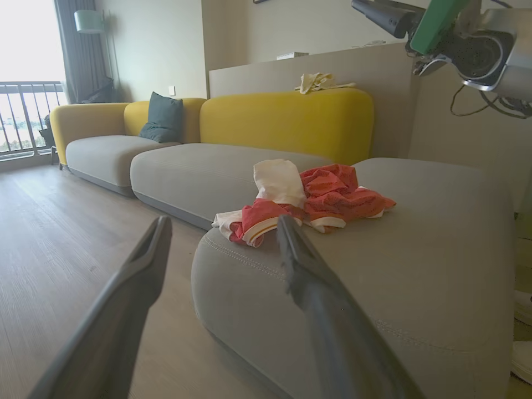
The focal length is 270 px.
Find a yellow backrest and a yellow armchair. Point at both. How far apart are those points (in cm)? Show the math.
Yellow backrest: pixel (318, 122), depth ≈ 127.3 cm
Yellow armchair: pixel (81, 121), depth ≈ 227.7 cm
Gap in the image plane ≈ 170.2 cm
Depth gap = 227.7 - 127.3 = 100.4 cm
Distance = √(gap in the image plane² + depth gap²) = √(170.2² + 100.4²) = 197.6 cm
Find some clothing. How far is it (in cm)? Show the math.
Position in the image: (340, 203)
Edges: (337, 164), (354, 219)
Span in the image = √((354 - 337)² + (219 - 164)²) = 58 px
True span ≈ 12.4 cm
Distance from the camera = focal length · true span / span in the image = 270 · 12.4 / 58 = 57.7 cm
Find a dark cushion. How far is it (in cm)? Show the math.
Position in the image: (163, 129)
Edges: (159, 142), (171, 98)
Span in the image = √((171 - 159)² + (142 - 98)²) = 46 px
True span ≈ 30.3 cm
Distance from the camera = focal length · true span / span in the image = 270 · 30.3 / 46 = 177.8 cm
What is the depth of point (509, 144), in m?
1.209
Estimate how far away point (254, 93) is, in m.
1.548
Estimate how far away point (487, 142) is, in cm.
125.3
